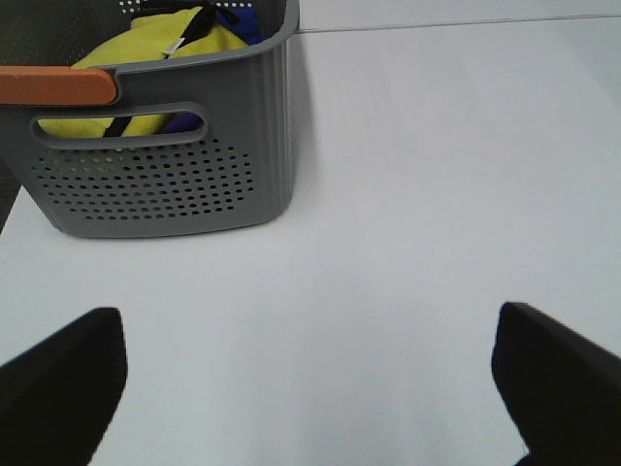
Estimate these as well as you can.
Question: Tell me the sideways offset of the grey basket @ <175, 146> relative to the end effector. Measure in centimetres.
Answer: 9.1 centimetres left

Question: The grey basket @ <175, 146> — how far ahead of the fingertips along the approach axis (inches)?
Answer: 9.2 inches

